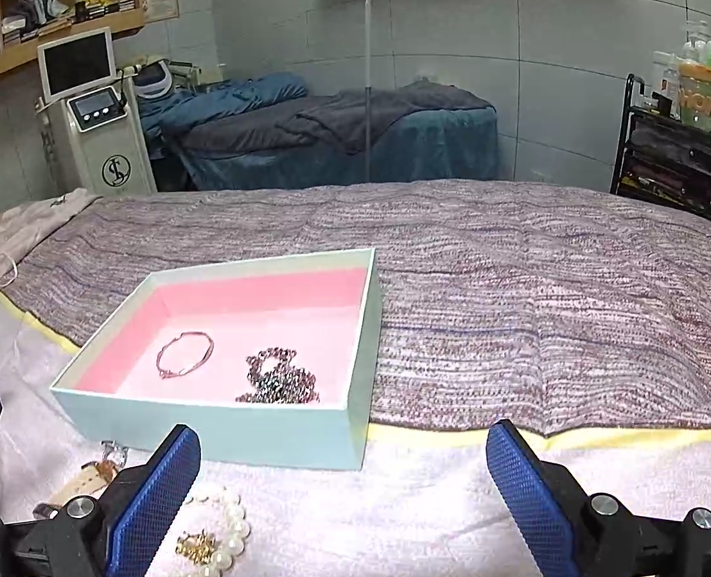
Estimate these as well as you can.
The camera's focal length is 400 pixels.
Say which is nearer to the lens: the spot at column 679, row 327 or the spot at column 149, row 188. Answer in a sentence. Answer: I'd say the spot at column 679, row 327.
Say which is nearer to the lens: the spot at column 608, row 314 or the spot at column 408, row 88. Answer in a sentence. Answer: I'd say the spot at column 608, row 314.
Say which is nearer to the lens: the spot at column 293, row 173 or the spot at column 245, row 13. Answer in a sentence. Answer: I'd say the spot at column 293, row 173.
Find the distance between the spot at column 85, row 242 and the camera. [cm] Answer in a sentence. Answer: The depth is 49.7 cm.
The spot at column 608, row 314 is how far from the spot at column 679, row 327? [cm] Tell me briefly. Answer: roughly 7.0 cm
